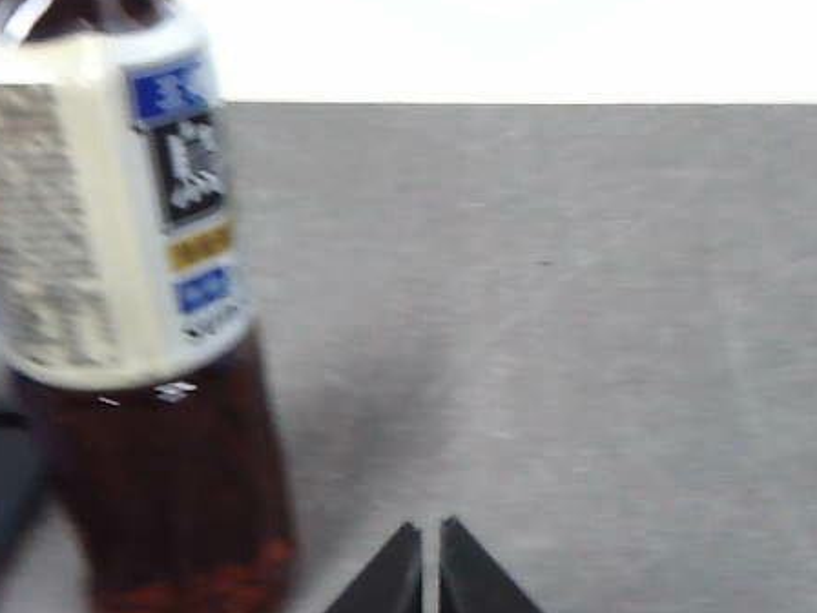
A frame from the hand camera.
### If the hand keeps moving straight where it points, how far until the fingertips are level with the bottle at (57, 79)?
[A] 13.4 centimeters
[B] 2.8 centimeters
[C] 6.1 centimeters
[C]

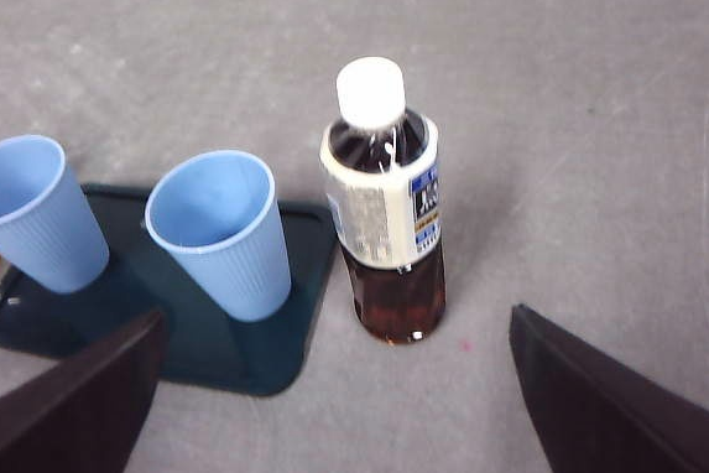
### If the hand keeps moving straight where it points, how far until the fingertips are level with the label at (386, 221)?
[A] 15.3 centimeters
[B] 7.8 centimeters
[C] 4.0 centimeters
[A]

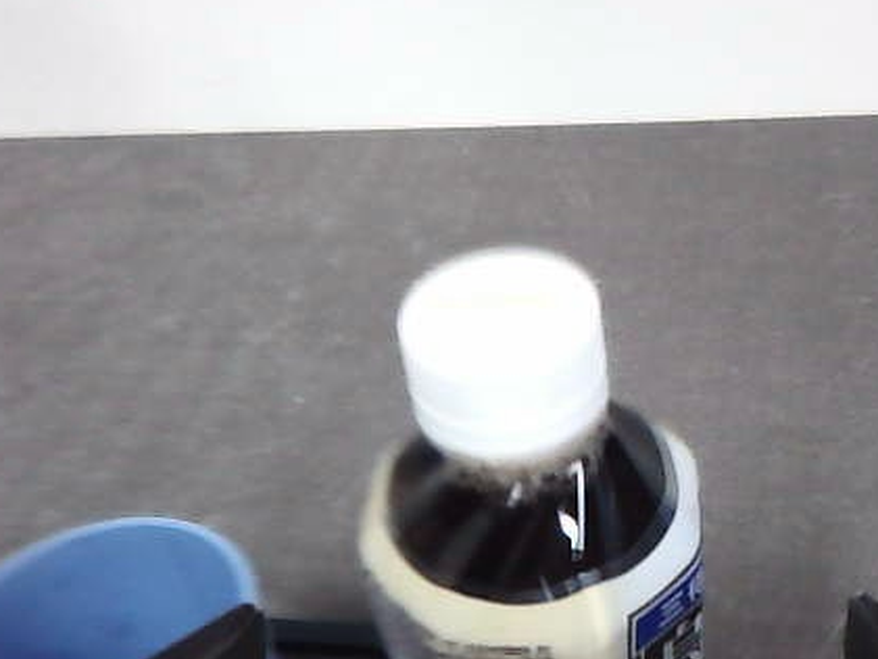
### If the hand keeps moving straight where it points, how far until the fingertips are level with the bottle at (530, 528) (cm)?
2.3 centimeters.

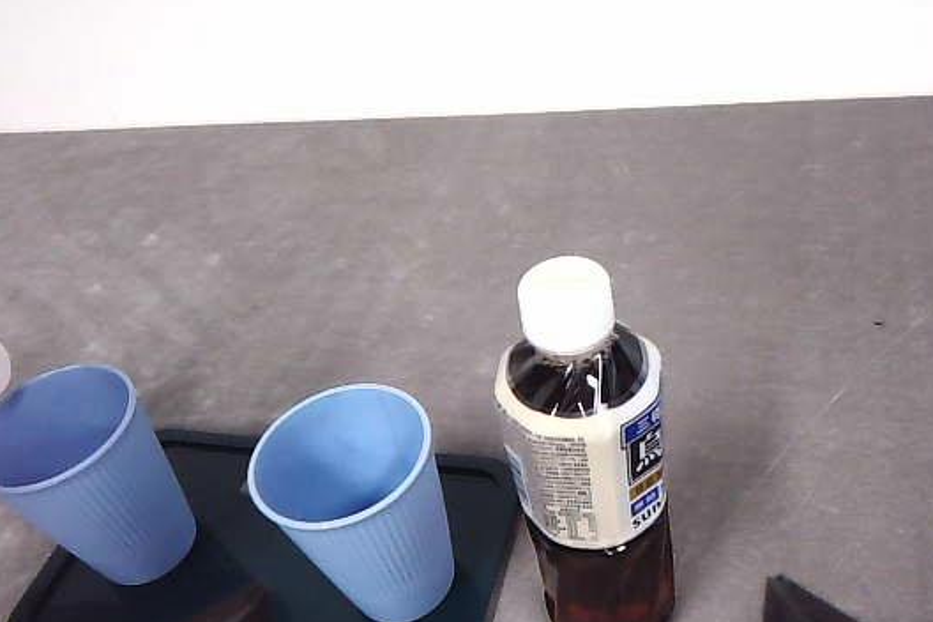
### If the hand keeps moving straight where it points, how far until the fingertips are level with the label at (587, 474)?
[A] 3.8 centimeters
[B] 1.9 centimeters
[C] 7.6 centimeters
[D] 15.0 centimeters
[D]

